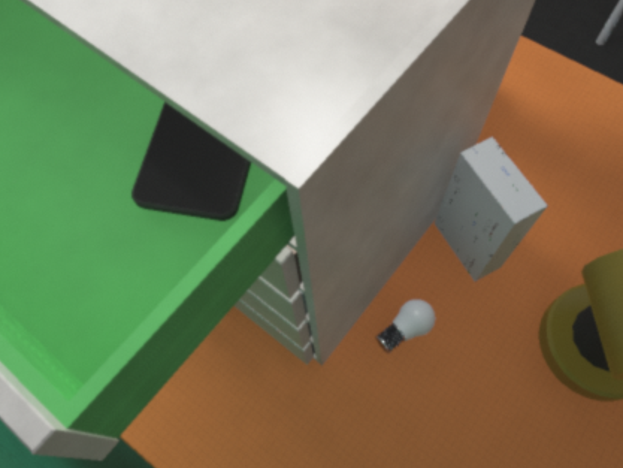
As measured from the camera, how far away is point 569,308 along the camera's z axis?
0.645 m

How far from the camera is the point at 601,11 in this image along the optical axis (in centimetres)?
191.5

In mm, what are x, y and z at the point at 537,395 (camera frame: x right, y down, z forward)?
(259, 185, 643)

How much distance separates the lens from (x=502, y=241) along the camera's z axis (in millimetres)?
579

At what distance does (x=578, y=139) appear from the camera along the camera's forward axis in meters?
0.775

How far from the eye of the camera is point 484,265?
648 millimetres

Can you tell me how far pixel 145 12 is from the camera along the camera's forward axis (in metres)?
0.310

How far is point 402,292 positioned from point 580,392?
22.7 cm

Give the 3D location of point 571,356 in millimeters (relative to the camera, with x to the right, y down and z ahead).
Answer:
(290, 137, 624)

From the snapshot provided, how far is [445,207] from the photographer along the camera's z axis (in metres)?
0.672

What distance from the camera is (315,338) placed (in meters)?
0.549

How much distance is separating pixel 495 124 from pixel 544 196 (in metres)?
0.126
